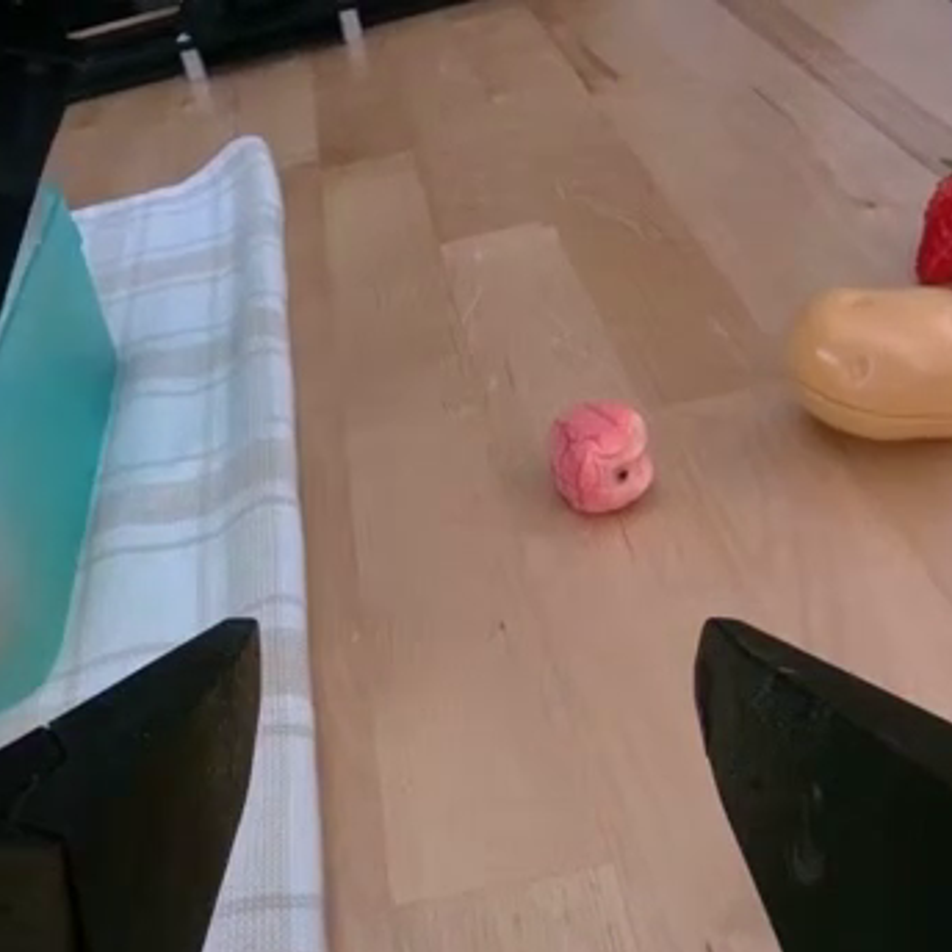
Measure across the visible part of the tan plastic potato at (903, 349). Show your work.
Physical size ≈ 3.8 cm
Opposite edges: (903, 291), (903, 438)
Apparent size = 438 - 291 = 147 px
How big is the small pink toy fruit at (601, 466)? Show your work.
Physical size ≈ 3.0 cm
Opposite edges: (601, 402), (601, 513)
Apparent size = 513 - 402 = 111 px
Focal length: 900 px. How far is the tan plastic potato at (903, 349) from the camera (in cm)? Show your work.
Depth = focal length * physical size / apparent size = 900 * 3.8 / 147 = 23.3 cm
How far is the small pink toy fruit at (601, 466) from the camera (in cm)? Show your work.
Depth = focal length * physical size / apparent size = 900 * 3.0 / 111 = 24.3 cm
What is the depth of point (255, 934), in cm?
17.6
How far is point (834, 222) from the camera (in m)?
0.327
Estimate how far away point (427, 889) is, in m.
0.185
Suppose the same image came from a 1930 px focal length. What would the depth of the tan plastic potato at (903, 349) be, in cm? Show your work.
Depth = focal length * physical size / apparent size = 1930 * 3.8 / 147 = 49.9 cm
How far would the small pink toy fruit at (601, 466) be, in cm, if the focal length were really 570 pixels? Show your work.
Depth = focal length * physical size / apparent size = 570 * 3.0 / 111 = 15.4 cm
